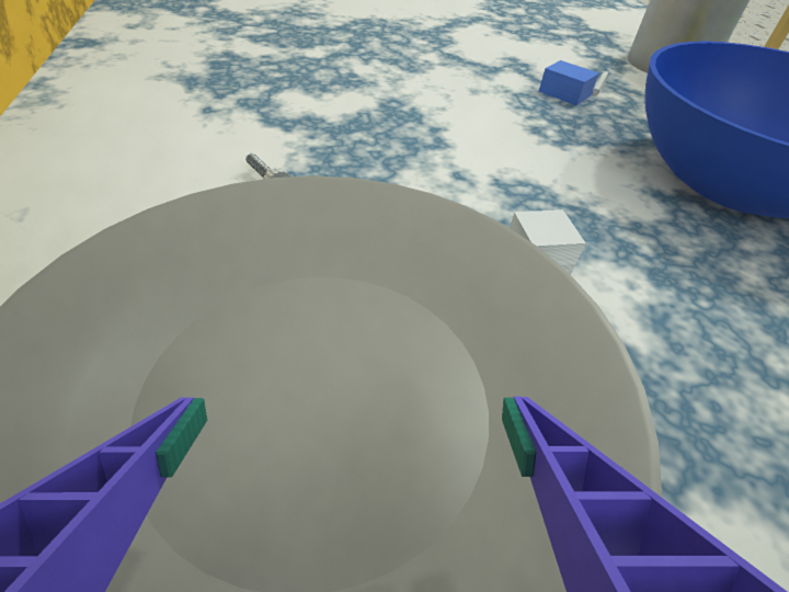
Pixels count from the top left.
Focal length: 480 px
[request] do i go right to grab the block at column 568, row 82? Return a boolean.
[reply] True
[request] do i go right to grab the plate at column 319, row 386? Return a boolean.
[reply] False
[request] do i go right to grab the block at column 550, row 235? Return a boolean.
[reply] True
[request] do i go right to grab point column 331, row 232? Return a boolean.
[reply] False
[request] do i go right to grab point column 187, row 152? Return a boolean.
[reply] False
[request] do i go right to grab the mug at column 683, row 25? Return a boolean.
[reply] True
